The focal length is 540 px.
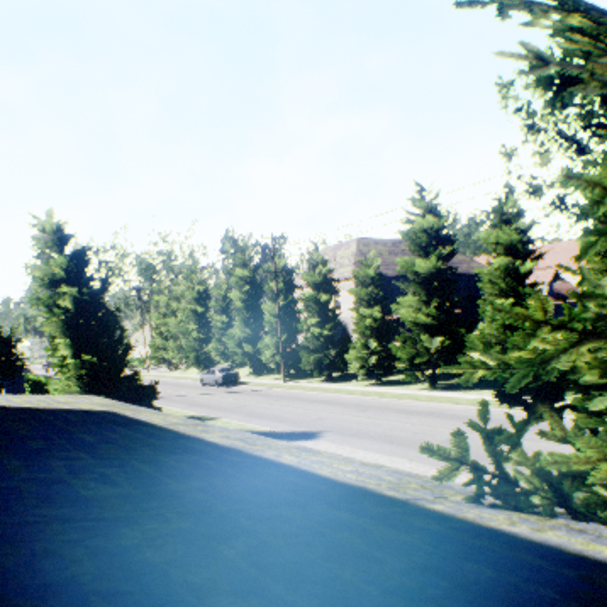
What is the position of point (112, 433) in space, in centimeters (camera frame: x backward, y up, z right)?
(-703, -176, -259)

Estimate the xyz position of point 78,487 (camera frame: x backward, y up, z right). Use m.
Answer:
(-3.57, -1.29, -1.58)

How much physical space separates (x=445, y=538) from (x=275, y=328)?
1771 inches

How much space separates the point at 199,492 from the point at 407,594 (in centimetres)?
202

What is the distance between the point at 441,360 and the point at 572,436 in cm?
2964

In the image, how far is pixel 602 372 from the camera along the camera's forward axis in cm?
436

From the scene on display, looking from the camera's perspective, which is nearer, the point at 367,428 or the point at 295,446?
the point at 295,446

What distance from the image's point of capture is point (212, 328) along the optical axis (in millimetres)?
57080

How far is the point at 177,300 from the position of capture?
212ft

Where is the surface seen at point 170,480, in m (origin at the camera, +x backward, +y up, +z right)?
(-4.11, -1.42, -1.06)

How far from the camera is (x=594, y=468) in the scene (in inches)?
164

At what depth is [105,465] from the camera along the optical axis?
4534 millimetres

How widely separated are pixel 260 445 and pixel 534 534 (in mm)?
4281

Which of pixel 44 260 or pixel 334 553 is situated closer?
pixel 334 553

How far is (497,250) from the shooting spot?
3010cm

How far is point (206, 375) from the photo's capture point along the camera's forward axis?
4709 centimetres

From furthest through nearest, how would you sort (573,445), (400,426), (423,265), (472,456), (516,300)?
1. (423,265)
2. (516,300)
3. (400,426)
4. (472,456)
5. (573,445)

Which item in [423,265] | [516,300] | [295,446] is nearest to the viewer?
[295,446]

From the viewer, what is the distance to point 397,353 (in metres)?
33.2

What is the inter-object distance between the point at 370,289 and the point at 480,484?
34059 mm

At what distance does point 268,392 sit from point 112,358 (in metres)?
18.1

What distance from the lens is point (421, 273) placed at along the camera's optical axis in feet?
111

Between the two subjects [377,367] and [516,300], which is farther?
[377,367]
